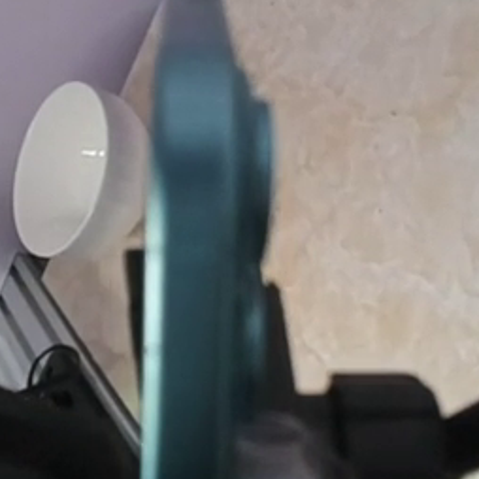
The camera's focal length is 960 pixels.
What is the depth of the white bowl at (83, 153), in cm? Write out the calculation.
Physical size ≈ 11.6 cm
Opposite edges: (81, 83), (81, 257)
Size in the image = 257 - 83 = 174 px
Distance from the camera = focal length × physical size / size in the image = 960 × 11.6 / 174 = 64.0 cm
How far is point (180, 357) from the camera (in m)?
0.080
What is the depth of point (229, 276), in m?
0.078
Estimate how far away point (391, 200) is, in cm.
47.6
